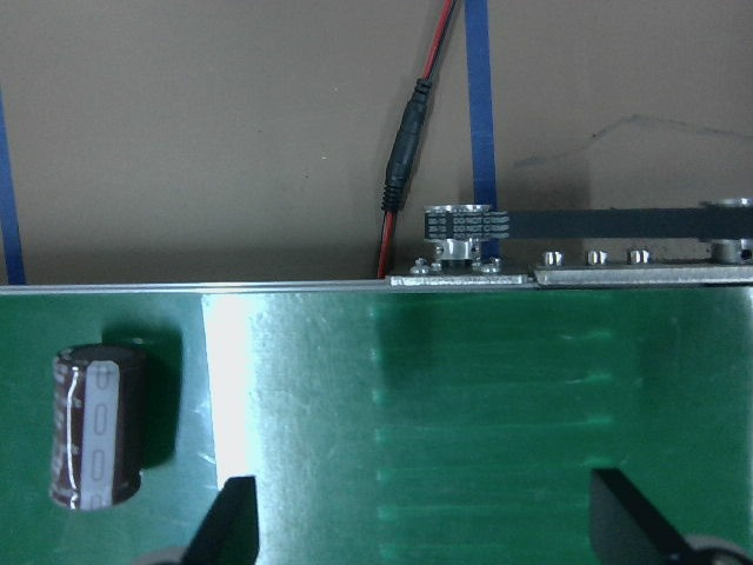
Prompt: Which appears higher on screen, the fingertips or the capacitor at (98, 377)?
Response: The capacitor at (98, 377) is higher in the frame.

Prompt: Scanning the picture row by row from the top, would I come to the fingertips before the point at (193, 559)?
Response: Yes.

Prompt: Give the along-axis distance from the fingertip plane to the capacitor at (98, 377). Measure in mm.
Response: 40 mm forward.

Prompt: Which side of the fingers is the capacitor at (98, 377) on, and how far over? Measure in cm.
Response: Estimate: 11.4 cm to the left.

